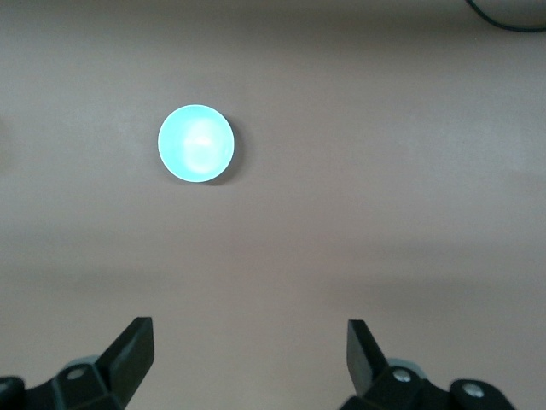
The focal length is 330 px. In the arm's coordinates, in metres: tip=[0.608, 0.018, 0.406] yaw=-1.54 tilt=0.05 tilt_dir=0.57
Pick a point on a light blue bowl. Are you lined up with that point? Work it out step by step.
Light blue bowl: pixel (196, 141)
Spot straight below the gripper: (273, 224)
Gap right in the image ≈ -0.127 m
Gap up in the image ≈ 0.142 m
Image right, in the arm's axes = (cos(yaw), sin(yaw)) = (cos(-1.54), sin(-1.54)) = (0.031, -1.000)
Image up, in the arm's axes = (-sin(yaw), cos(yaw)) = (1.000, 0.031)
Move = gap right × image right + gap up × image up = -0.127 × (0.031, -1.000) + 0.142 × (1.000, 0.031) = (0.138, 0.131) m
Target = tip + move = (0.608, 0.018) + (0.138, 0.131) = (0.746, 0.149) m
Distance to move = √(0.138² + 0.131²) = 0.190 m
Lined up (within 0.02 m)? 0.190 ≥ 0.02, so no
